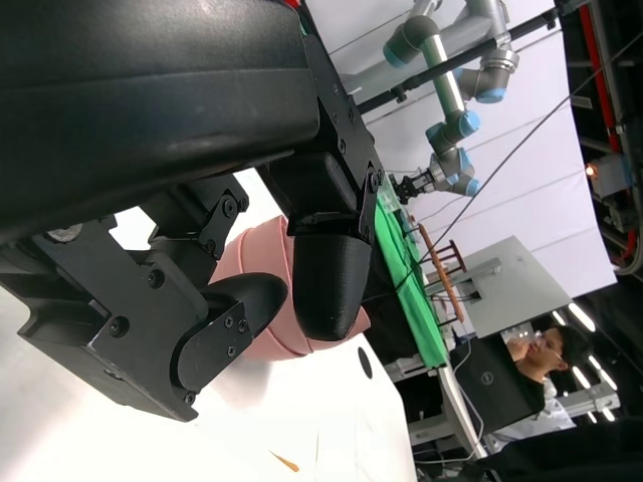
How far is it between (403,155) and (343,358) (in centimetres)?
201.5

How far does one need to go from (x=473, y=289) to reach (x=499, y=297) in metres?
0.150

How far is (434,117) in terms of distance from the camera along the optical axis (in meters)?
2.334

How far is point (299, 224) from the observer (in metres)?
0.141

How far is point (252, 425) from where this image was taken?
0.319 m

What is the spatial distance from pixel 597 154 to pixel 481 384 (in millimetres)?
3940

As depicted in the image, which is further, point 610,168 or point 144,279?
point 610,168

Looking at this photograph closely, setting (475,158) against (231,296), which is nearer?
(231,296)

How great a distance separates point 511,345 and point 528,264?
15.09 inches

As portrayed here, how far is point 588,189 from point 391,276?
2.083m

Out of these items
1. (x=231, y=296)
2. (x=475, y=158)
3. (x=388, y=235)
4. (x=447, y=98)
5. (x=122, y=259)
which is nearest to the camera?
(x=122, y=259)

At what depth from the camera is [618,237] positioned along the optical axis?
4396mm

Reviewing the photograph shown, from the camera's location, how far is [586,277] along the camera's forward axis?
2871 mm

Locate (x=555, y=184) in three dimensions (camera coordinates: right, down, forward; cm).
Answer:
(147.6, -36.9, 256.0)

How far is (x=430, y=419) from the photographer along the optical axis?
1757 mm

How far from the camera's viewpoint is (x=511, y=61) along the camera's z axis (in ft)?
6.108

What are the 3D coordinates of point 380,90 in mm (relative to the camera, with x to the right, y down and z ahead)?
(255, -721, 1904)

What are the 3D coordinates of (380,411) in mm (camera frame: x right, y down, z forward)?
(89, 286, 666)

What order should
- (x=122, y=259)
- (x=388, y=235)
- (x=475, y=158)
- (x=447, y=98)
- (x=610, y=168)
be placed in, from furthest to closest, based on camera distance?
(x=610, y=168)
(x=475, y=158)
(x=447, y=98)
(x=388, y=235)
(x=122, y=259)

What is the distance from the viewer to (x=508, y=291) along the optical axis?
5.915ft

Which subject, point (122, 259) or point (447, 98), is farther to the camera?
point (447, 98)

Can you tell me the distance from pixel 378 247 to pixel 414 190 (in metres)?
0.576

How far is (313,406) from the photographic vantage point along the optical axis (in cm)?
43.8
